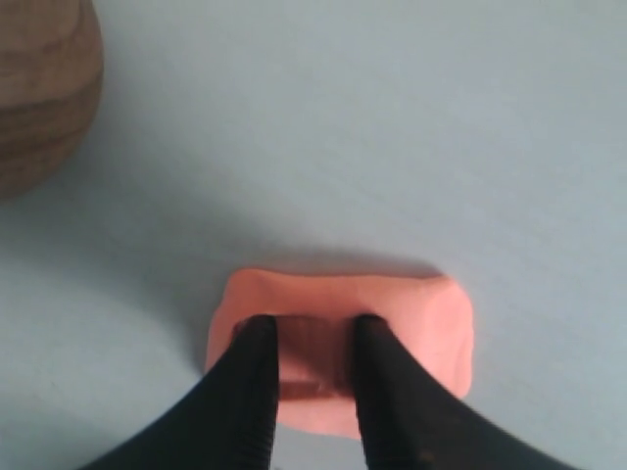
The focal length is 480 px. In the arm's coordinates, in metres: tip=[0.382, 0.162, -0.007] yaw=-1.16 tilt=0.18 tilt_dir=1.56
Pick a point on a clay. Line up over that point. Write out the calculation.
Clay: at (421, 313)
Spot straight below the gripper: (318, 351)
Error right in the picture ≈ 0.024 m
Error up in the picture ≈ 0.012 m
Picture right, in the arm's axes = (cos(yaw), sin(yaw)) = (cos(-1.16), sin(-1.16)) = (0.399, -0.917)
Picture up, in the arm's axes = (-sin(yaw), cos(yaw)) = (0.917, 0.399)
Move = error right × picture right + error up × picture up = 0.024 × (0.399, -0.917) + 0.012 × (0.917, 0.399) = (0.021, -0.017) m
New position = tip + move = (0.382, 0.162) + (0.021, -0.017) = (0.403, 0.145) m
Distance to move = √(0.021² + (-0.017)²) = 0.027 m
Lined up before the move (within 0.02 m)? 0.027 ≥ 0.02, so no
